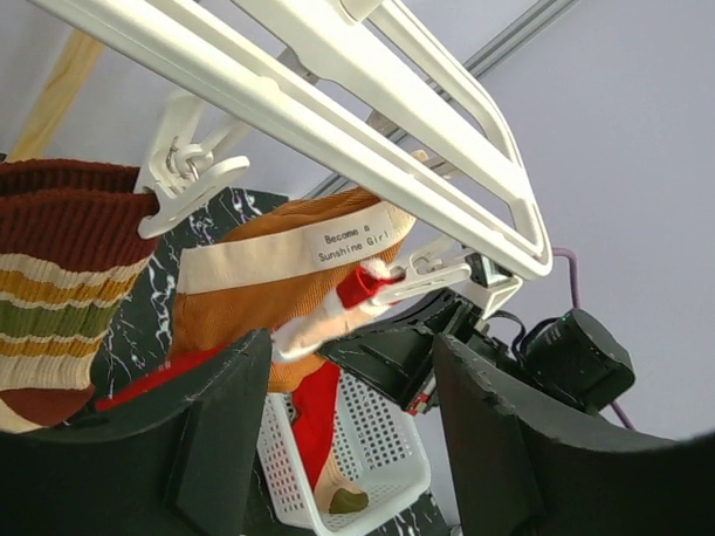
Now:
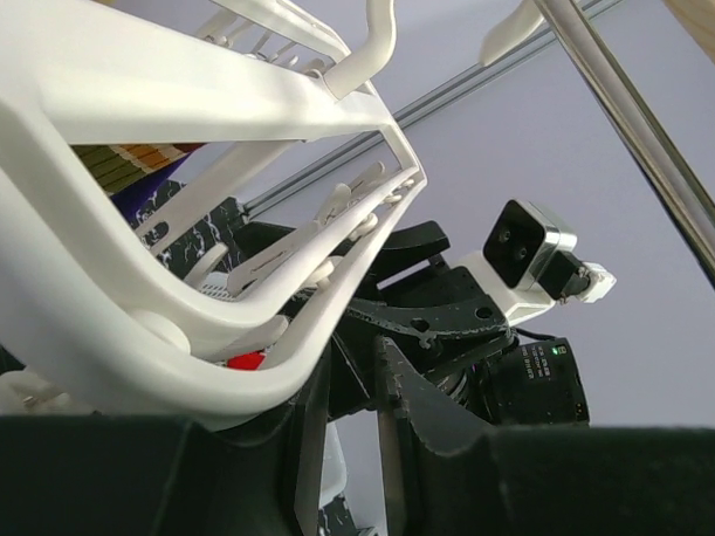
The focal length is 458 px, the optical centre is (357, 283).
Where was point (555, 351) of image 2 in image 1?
moved
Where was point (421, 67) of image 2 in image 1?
[464, 26]
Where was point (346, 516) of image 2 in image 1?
[436, 513]
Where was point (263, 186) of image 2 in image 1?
[314, 181]
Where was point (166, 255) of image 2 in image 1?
hidden
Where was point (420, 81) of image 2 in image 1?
[465, 43]
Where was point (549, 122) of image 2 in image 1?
[619, 61]
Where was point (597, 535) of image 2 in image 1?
on the gripper
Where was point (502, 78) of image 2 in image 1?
[557, 23]
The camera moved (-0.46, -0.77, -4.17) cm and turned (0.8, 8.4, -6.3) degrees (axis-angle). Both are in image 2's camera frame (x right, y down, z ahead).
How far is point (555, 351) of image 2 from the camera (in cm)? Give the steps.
Same point in image 1: it moved, so can't triangulate
Estimated depth ≈ 28.4 cm
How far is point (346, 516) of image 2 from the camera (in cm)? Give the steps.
Same point in image 1: (436, 513)
Lens distortion: small
Corrected for the turn = (436, 513) rotated by (-0.8, -8.4, 6.3) degrees = (343, 522)
Disparity in y = 522 - 516 = 6 px, too small to triangulate
Estimated depth ≈ 88.0 cm
